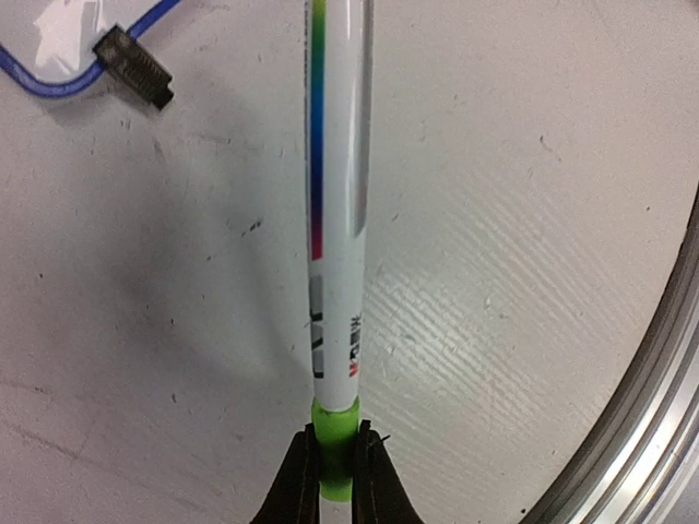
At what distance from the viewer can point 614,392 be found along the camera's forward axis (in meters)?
0.144

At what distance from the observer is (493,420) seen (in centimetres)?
13.8

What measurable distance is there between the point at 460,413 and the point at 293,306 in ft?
0.265

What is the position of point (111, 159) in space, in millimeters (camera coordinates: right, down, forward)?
(-98, -41, 135)

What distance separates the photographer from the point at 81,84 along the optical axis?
0.344 ft

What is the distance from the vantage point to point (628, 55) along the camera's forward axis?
166 millimetres

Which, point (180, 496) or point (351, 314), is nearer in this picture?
point (351, 314)

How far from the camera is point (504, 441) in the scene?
0.138 metres

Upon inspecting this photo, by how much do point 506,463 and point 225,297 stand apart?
140 millimetres

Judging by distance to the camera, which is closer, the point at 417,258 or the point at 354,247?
the point at 354,247

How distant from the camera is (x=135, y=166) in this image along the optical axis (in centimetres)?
13.6

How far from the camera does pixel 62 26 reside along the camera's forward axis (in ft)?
0.290

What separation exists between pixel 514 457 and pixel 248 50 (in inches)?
8.55

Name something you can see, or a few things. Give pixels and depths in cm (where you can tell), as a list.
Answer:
- white marker [336, 197]: 5.6 cm
- rail [655, 415]

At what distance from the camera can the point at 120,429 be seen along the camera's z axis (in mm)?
126

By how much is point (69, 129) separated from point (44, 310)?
0.083 metres

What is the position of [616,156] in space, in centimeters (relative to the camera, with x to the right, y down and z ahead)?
(14.7, -5.3, 15.6)

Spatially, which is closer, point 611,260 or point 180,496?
point 180,496
